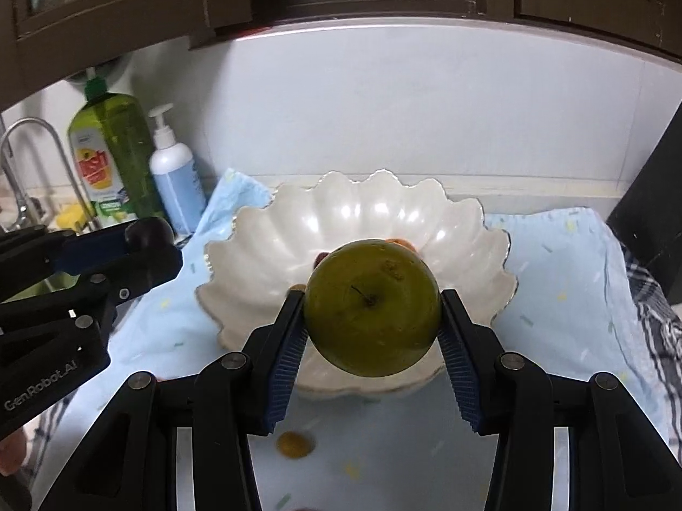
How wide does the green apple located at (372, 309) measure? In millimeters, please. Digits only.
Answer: 44
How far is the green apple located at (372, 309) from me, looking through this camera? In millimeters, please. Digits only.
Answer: 95
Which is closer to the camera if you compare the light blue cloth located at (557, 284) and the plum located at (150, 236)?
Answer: plum
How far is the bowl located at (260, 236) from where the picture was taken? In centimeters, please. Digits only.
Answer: 35.4
